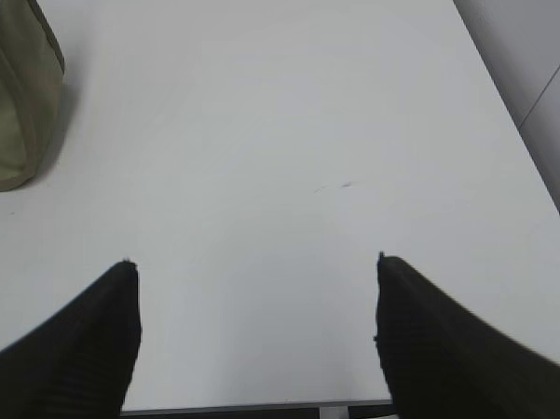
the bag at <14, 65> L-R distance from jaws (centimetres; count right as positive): -19.6
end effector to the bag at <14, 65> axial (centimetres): 29.9
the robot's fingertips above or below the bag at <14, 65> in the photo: below
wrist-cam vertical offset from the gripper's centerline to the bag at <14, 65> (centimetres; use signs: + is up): +1.8
